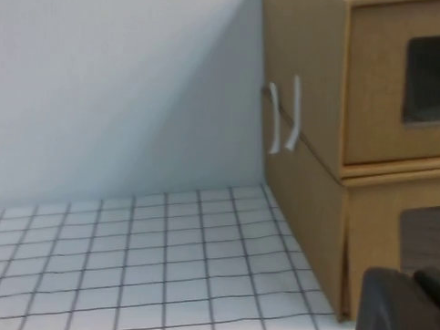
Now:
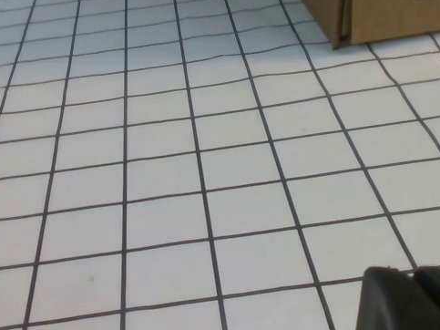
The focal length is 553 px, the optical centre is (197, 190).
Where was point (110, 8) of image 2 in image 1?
[152, 260]
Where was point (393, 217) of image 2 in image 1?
out of view
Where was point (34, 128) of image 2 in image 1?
out of view
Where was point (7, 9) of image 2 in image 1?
[66, 254]
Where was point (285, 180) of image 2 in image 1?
out of view
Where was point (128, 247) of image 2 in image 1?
out of view
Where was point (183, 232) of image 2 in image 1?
out of view
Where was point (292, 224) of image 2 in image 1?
out of view
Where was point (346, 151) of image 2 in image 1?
out of view
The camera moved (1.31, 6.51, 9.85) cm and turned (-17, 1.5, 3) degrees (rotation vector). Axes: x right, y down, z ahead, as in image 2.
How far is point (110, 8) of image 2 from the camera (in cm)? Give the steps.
In image 1: (152, 260)
Lens distortion: small
Corrected for the turn = (152, 260) rotated by (17, -1.5, -3) degrees = (136, 97)
Parallax in y = 97 − 8 = 89 px
Pixels from centre = 97 − 190 = -93 px
Depth = (focal length × move down − pixels from centre × move ahead) / parallax = (553 × 6.51 − (-93) × 9.85) / 89 = (3600.03 − (-916.05)) / 89 = 4516.08 / 89 = 50.7 cm
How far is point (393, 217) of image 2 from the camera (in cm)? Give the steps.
In image 1: out of view, so can't triangulate
Depth by eye ≈ 28.5 cm
